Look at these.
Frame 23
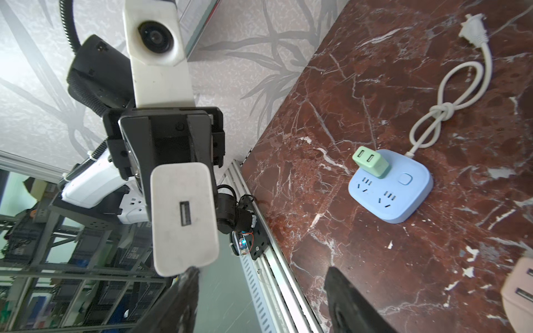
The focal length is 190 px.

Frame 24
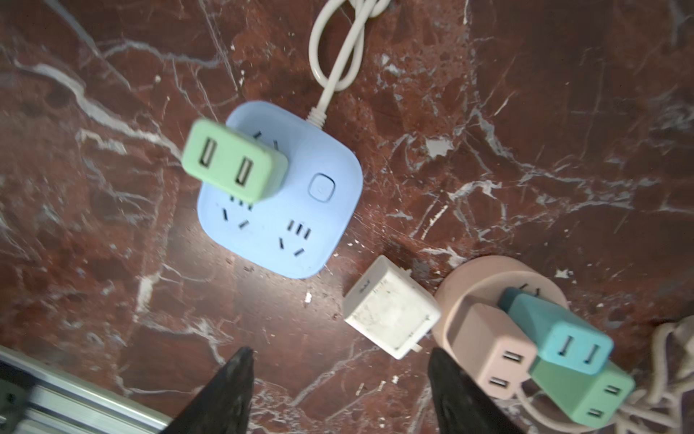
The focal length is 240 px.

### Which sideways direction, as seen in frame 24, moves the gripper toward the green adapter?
left

